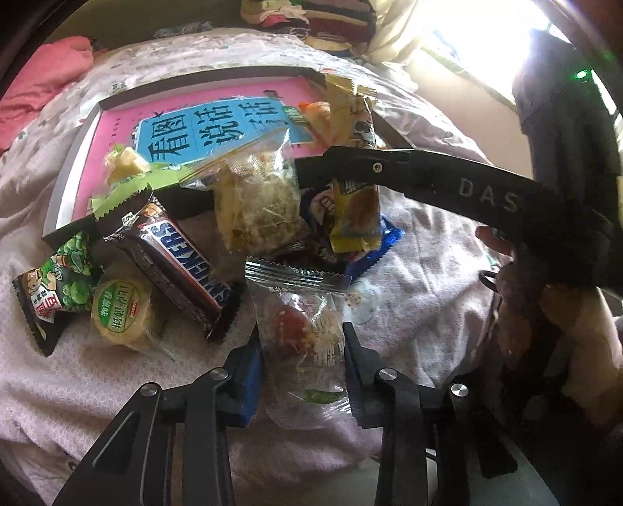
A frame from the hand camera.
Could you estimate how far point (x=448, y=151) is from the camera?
297 mm
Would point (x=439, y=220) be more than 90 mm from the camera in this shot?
yes
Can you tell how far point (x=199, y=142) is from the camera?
177 mm
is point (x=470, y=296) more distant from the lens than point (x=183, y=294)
yes
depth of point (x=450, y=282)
160 mm
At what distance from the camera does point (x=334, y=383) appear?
94 mm
